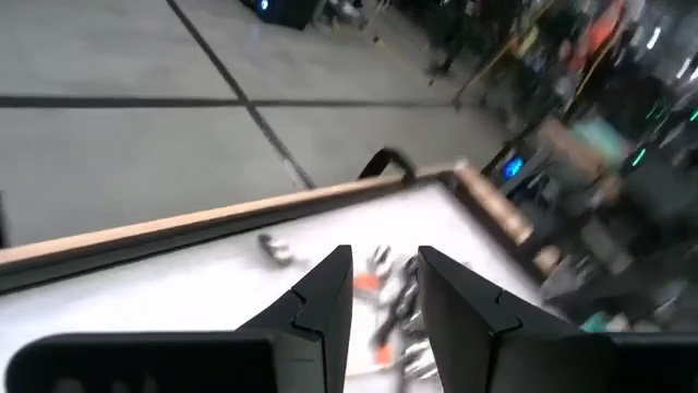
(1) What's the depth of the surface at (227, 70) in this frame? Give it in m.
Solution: It's roughly 2.26 m from the lens.
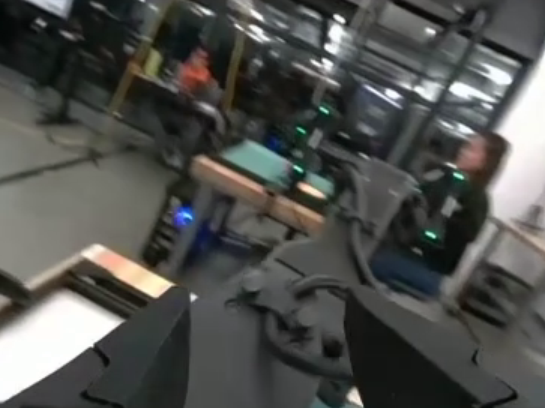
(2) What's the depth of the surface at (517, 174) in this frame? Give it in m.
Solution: It's roughly 4.94 m from the lens.
